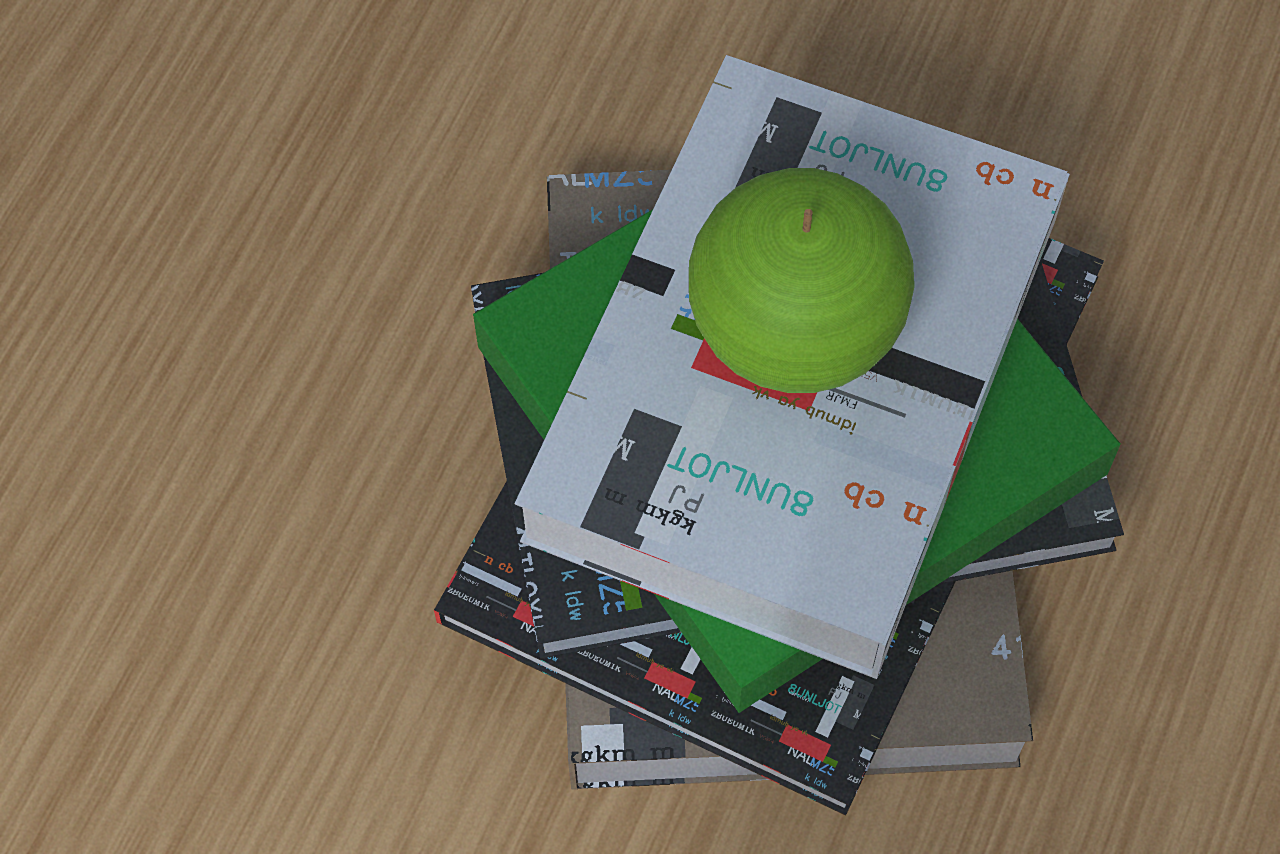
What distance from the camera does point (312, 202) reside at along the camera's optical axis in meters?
0.949

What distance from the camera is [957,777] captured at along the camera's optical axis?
0.847 metres

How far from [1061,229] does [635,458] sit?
0.259m

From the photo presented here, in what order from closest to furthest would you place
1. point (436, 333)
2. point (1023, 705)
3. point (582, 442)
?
point (582, 442) → point (1023, 705) → point (436, 333)

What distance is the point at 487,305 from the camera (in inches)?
32.62

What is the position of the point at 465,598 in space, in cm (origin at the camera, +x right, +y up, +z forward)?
(-6.1, -6.0, 82.8)

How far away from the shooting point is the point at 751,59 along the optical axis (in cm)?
97.6

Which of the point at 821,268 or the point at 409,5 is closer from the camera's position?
the point at 821,268

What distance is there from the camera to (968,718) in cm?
82.3

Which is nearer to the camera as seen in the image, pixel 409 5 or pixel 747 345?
pixel 747 345

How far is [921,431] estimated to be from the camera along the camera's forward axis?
30.30 inches

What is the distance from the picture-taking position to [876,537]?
0.754 m

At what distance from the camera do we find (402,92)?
3.183 ft

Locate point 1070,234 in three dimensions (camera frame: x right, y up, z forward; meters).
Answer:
(0.171, 0.076, 0.940)

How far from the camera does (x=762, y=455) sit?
76.6cm

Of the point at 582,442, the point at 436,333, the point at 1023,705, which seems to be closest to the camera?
the point at 582,442

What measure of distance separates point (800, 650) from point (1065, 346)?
162mm

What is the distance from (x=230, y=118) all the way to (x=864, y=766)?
1.243 ft

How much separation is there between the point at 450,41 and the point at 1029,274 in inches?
11.80

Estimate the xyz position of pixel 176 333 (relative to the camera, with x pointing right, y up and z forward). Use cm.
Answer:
(-18.1, 3.6, 92.4)

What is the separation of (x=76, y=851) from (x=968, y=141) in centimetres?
40.0

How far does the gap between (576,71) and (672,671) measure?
0.923 feet
